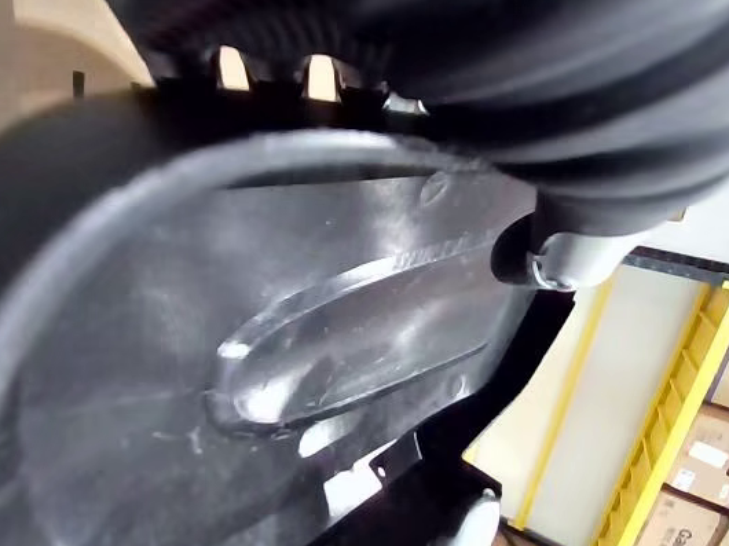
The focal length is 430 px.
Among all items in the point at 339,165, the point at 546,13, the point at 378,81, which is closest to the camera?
the point at 546,13

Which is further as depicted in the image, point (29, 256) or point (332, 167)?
point (332, 167)

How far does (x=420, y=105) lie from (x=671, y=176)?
0.155 feet

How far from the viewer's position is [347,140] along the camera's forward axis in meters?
0.089

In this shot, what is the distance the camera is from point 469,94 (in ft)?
0.235

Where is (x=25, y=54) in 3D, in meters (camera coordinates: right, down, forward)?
(-0.178, -0.114, 0.226)

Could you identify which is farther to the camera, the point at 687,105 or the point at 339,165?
the point at 339,165

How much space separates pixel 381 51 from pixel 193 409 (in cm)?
11.6

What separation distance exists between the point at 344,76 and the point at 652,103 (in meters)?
0.051

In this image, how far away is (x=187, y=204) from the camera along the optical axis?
3.74 inches

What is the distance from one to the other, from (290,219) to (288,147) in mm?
37

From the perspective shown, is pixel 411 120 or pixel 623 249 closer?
pixel 411 120

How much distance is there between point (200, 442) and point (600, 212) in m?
0.140

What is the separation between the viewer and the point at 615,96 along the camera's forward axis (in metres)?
0.069

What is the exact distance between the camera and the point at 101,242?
72 millimetres

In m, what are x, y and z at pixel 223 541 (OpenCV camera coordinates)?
(-0.058, 0.111, 0.172)

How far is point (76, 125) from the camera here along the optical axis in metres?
0.079

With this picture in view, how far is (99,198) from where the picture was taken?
0.070 metres

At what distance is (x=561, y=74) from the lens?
0.219ft

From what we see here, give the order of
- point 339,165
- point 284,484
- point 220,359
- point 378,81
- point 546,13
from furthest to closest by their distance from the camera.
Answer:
point 284,484 > point 220,359 > point 339,165 > point 378,81 > point 546,13

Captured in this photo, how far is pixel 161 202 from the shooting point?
0.255 feet

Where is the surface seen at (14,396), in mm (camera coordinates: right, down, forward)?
(-68, 24, 80)

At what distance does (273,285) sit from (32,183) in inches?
2.67
